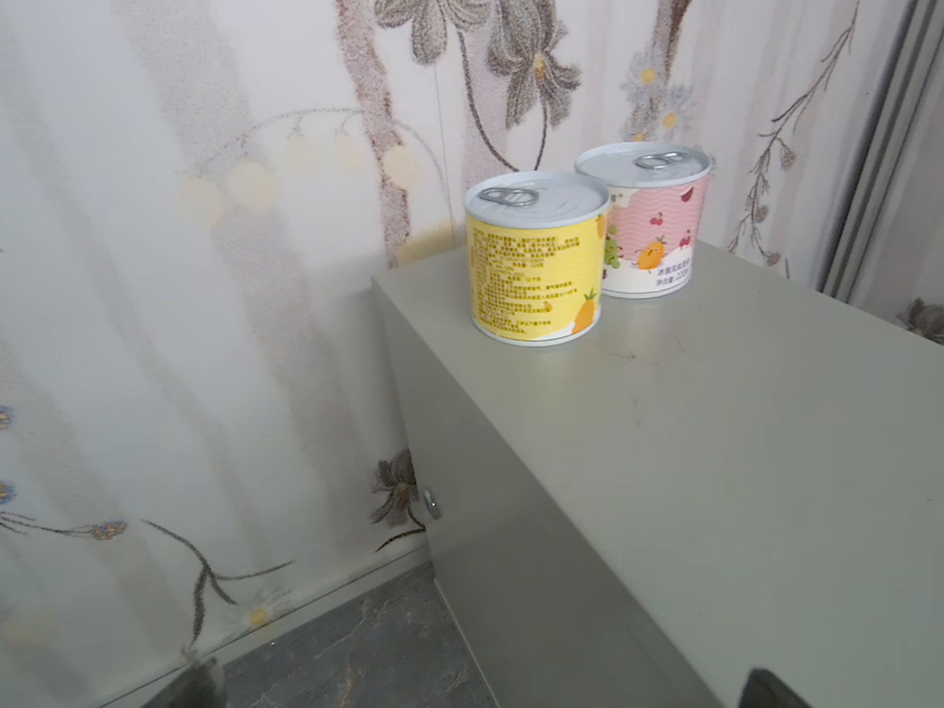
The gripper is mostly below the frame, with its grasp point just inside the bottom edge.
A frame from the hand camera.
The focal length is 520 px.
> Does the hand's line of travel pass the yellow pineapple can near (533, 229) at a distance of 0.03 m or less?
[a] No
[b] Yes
[a]
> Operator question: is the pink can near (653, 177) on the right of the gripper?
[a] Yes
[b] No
[a]
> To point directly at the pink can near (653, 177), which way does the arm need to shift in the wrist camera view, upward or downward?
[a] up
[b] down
[a]
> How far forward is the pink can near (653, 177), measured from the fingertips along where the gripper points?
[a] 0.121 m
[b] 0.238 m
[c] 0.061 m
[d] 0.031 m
[b]
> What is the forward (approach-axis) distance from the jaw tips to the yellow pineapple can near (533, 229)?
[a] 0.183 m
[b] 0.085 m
[a]
